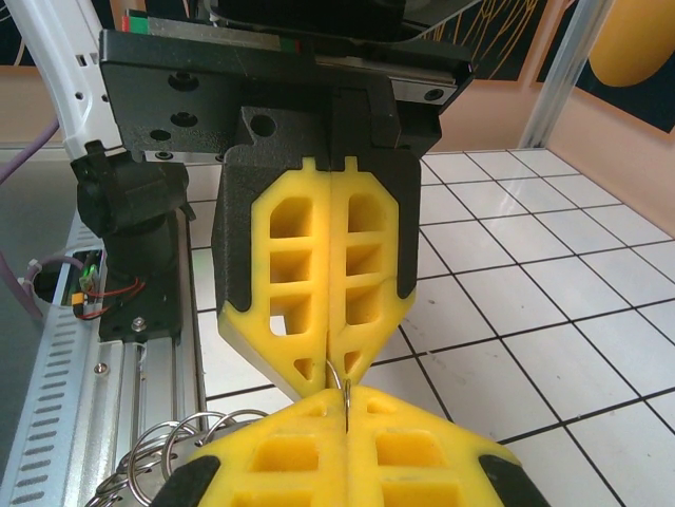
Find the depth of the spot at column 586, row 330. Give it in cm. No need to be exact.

about 46 cm

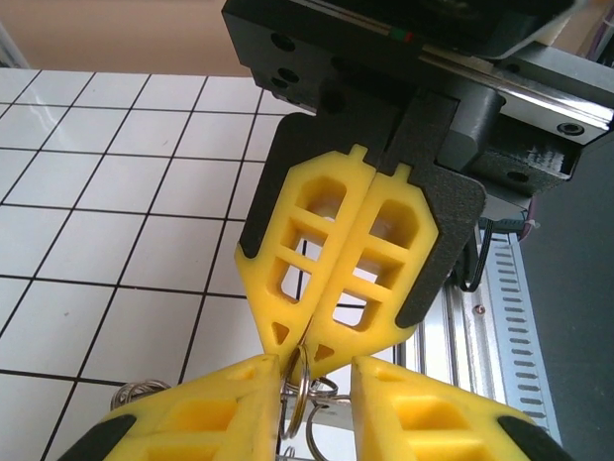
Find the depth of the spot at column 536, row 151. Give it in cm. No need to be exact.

about 11 cm

